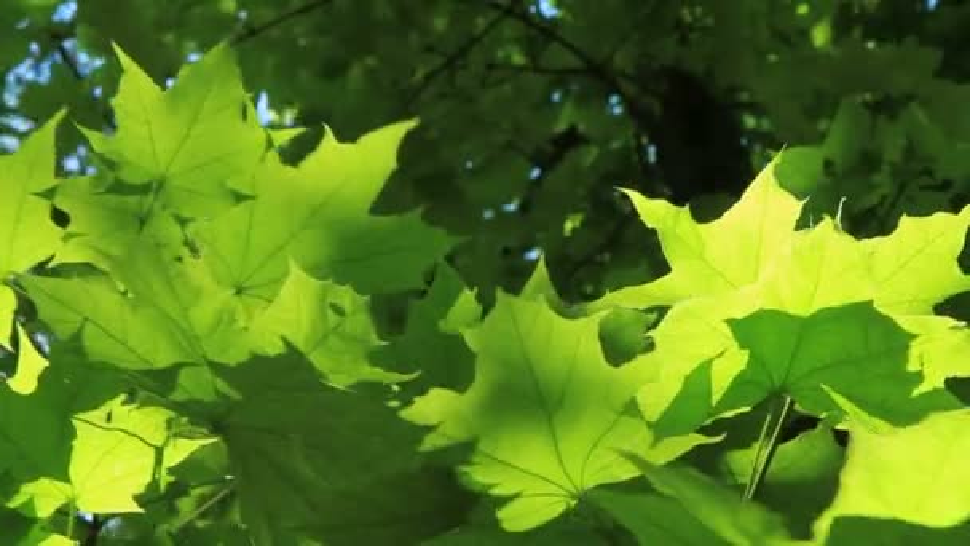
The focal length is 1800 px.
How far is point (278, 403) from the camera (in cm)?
75.6
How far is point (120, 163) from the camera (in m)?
0.89
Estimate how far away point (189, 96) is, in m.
0.88
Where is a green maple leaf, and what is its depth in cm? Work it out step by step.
Location: (541, 412)
Endpoints: (468, 339), (666, 460)
Size in pixels = √((666 − 468)² + (460 − 339)²) = 232 px
True size ≈ 9.5 cm
Distance from the camera = focal length × true size ÷ size in pixels = 1800 × 9.5 ÷ 232 = 73.7 cm
